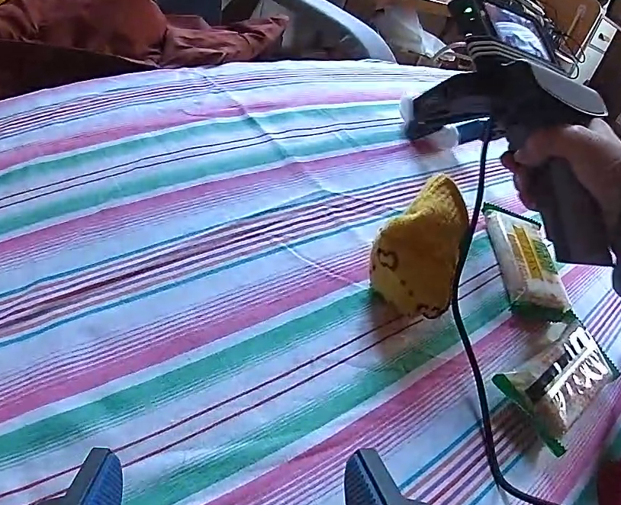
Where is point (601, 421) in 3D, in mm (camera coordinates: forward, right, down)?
(268, 209, 104)

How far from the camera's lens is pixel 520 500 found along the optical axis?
21.0 cm

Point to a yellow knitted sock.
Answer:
(418,257)

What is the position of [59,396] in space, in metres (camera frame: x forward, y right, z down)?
(0.179, -0.110, 0.062)

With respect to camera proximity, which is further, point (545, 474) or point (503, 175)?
point (503, 175)

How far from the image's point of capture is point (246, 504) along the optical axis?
17.3 cm

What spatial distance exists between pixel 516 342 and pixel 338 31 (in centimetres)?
58.1

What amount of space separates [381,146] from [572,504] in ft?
1.038

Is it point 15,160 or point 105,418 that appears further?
point 15,160

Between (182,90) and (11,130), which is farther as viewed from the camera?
(182,90)

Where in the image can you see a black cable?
(479,379)

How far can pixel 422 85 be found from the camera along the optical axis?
0.560 meters

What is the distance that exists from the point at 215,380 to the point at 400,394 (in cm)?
9.8

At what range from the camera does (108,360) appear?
0.200 metres

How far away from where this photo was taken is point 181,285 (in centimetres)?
24.4

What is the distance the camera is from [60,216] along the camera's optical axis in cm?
25.3

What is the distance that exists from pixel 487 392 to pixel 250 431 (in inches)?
5.70

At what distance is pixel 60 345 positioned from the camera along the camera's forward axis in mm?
196

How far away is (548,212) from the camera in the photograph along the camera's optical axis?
0.941 feet
